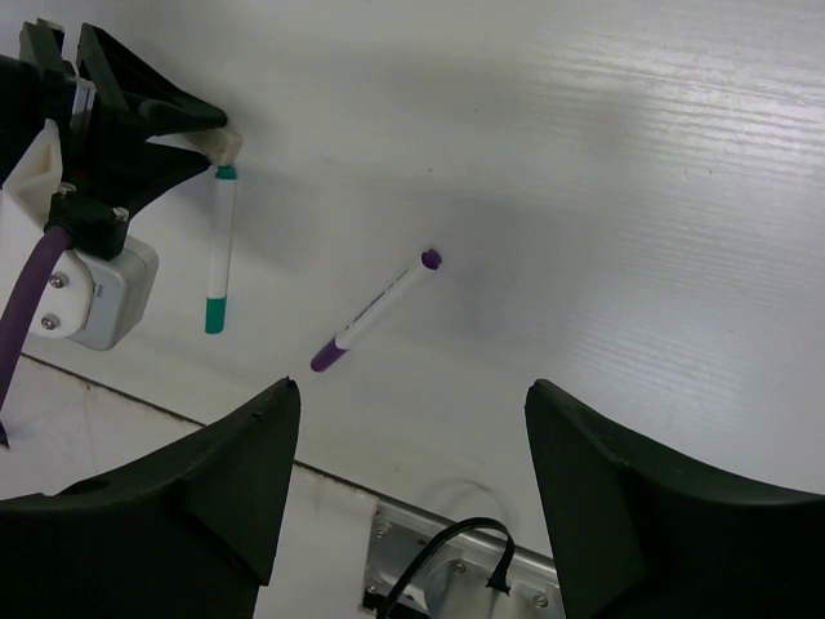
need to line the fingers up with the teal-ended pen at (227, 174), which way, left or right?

left

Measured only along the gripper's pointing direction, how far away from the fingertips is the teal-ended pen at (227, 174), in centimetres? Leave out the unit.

19.9

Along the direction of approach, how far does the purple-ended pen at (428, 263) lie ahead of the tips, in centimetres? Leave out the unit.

13.6

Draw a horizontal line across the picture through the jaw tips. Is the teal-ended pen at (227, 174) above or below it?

above

